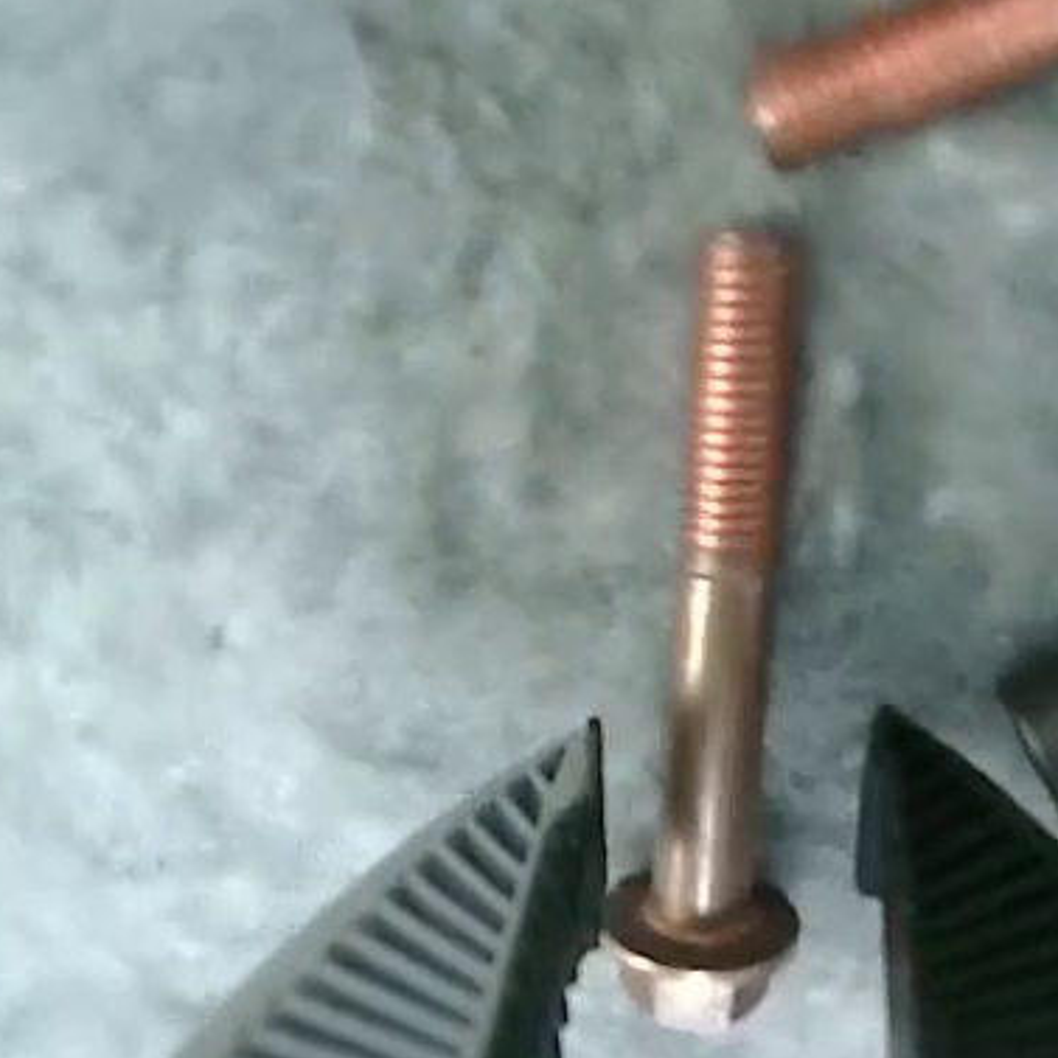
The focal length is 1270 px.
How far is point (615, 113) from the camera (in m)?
0.110
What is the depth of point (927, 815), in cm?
11.3
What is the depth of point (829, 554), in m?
0.124
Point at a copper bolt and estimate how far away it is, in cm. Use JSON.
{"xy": [722, 587], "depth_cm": 12.0}
